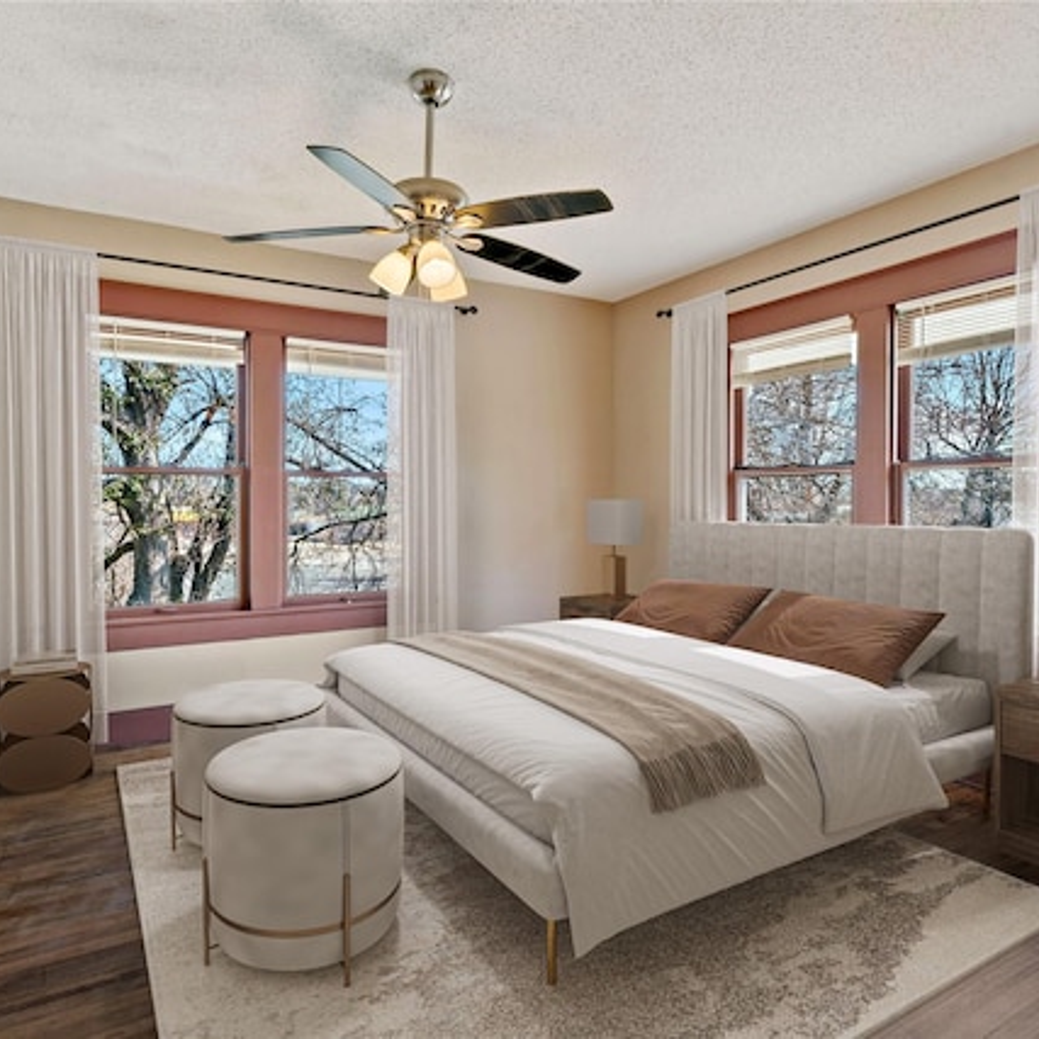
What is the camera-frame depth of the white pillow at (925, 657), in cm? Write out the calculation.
Opposite edges: (896, 680), (954, 633)
Physical size parallel to the image plane: about 32.3 cm
Size in pixels = sqrt((954 - 896)^2 + (680 - 633)^2) = 75 px
Focal length: about 720 px
Depth = focal length * physical size / size in pixels = 720 * 32.3 / 75 = 310.1 cm
